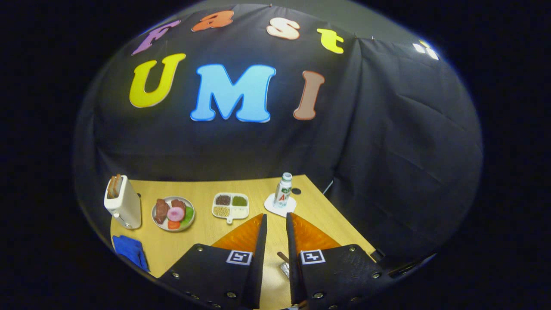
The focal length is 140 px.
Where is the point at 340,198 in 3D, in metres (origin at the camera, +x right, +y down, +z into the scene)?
(0.437, 0.309, 0.916)

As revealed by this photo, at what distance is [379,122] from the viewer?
61.9 cm

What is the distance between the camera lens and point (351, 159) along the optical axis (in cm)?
82.9

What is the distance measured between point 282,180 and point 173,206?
1.639ft

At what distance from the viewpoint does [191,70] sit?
37.8cm

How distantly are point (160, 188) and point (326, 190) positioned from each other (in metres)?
1.128

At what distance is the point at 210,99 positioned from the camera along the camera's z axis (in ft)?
1.604

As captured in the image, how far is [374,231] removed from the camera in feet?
2.122

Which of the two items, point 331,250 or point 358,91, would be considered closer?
point 331,250

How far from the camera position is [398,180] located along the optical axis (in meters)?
0.552

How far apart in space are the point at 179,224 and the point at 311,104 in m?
0.876

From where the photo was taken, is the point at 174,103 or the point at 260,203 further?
the point at 260,203

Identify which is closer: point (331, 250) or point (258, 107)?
point (331, 250)

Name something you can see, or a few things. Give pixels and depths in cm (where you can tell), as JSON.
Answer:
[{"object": "toaster", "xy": [122, 201]}, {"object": "blue cloth", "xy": [130, 250]}, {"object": "white coaster", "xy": [290, 204], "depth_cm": 67.7}, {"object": "wooden table", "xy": [202, 234], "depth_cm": 39.5}]

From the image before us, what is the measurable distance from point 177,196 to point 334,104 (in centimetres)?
99.1

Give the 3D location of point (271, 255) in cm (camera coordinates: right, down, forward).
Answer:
(-2.7, 37.8, 38.5)

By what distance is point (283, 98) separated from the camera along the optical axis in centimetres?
60.8

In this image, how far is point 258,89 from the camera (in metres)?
0.542
